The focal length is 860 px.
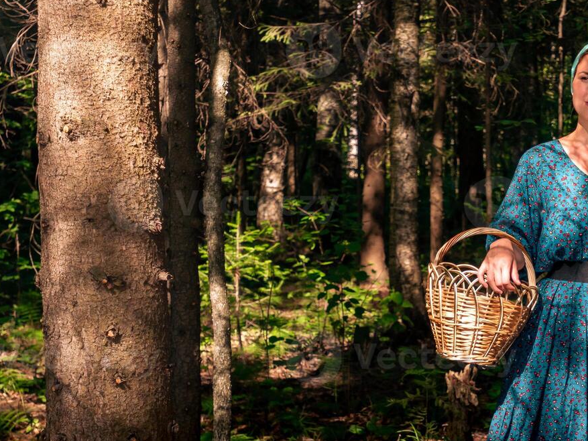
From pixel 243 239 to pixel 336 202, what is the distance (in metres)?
4.95

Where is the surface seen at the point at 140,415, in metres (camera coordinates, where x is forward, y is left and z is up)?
(2.73, 0.48, -0.61)

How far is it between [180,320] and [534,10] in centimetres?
776

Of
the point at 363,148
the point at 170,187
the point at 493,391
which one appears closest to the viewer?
the point at 170,187

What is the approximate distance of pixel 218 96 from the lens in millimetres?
4685

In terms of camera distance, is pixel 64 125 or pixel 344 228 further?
pixel 344 228

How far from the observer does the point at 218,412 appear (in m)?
4.56

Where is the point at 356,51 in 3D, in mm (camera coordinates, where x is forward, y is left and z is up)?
(10507, -763, 2061)

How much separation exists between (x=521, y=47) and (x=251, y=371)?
7.33 m

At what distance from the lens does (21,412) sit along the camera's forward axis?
21.6 feet

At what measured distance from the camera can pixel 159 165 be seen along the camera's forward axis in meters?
2.79

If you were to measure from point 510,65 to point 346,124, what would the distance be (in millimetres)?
2615

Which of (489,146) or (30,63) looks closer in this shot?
(30,63)

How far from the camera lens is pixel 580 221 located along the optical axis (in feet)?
10.7

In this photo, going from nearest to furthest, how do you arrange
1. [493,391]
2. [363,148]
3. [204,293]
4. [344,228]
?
1. [493,391]
2. [204,293]
3. [344,228]
4. [363,148]

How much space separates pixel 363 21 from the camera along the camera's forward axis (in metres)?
10.2

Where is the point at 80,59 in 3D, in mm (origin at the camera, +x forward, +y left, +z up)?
(2617, 631, 477)

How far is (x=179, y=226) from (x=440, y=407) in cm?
270

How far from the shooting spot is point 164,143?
9.52 feet

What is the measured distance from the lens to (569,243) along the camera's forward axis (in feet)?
10.7

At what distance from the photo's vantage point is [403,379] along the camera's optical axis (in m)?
7.42

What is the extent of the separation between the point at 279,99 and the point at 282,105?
0.32 meters
